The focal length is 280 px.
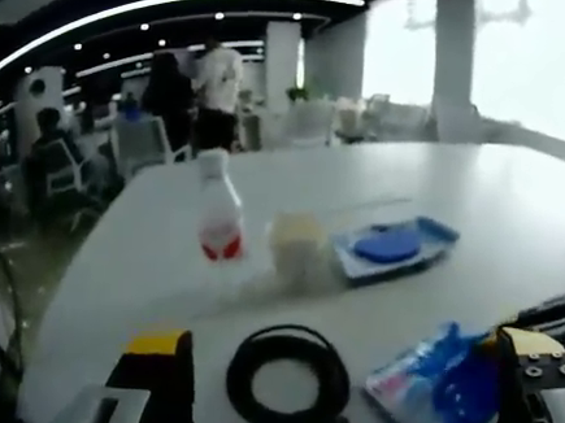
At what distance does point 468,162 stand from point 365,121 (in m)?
2.210

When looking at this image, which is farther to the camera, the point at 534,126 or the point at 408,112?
the point at 408,112

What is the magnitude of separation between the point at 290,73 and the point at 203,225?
569.5cm

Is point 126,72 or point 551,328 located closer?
point 551,328

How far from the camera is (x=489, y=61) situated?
178.9cm

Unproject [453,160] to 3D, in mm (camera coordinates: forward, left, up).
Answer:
(918, -663, 211)

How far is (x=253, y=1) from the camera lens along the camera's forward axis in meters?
3.977

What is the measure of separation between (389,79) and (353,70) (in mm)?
1054

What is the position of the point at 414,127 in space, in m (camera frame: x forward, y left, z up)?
(2.391, -1.266, 0.843)

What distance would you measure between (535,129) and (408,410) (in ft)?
8.283

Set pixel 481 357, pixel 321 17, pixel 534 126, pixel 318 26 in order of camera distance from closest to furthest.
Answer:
pixel 481 357 < pixel 534 126 < pixel 321 17 < pixel 318 26

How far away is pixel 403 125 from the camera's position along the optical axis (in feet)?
8.135

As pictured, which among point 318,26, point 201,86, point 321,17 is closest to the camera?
point 201,86

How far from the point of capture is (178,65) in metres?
2.467

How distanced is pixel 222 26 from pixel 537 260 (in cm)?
618.8

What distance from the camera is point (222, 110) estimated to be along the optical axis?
2.449 m

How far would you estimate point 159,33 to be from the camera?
4305 millimetres

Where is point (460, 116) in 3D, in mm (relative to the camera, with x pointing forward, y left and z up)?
(1332, -1037, 596)

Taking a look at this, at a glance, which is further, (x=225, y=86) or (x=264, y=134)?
(x=264, y=134)

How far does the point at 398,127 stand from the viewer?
8.245 ft

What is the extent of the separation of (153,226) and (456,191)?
0.722 metres

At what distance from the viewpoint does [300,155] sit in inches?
39.07

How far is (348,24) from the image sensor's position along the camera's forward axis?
4.152 metres
